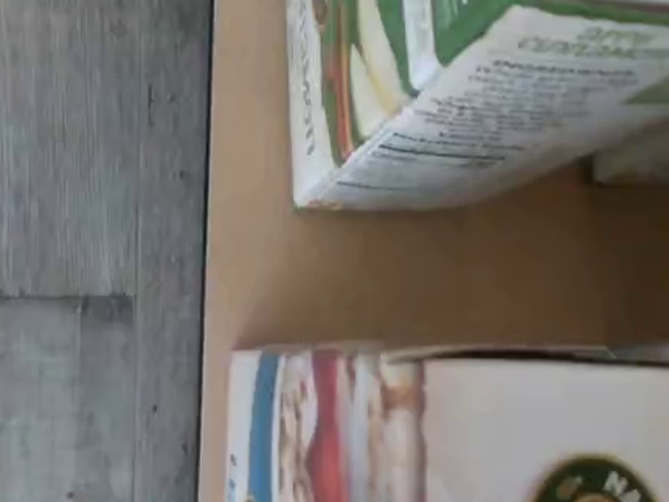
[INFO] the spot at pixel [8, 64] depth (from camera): 398 mm
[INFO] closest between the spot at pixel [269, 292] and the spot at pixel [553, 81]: the spot at pixel [553, 81]
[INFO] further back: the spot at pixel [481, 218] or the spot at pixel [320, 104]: the spot at pixel [481, 218]
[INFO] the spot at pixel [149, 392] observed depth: 391 mm
